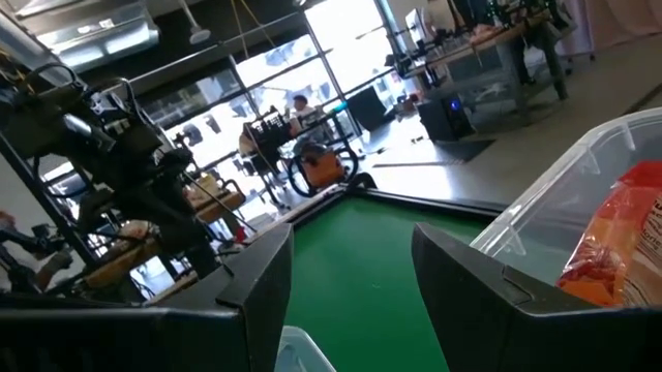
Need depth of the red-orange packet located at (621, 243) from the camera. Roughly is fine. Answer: 7 in
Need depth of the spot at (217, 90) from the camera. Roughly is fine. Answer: 161 in
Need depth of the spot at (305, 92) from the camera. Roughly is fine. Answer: 171 in
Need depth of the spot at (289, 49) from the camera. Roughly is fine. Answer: 167 in
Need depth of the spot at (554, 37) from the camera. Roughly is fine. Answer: 115 in
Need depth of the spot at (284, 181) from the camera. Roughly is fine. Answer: 142 in
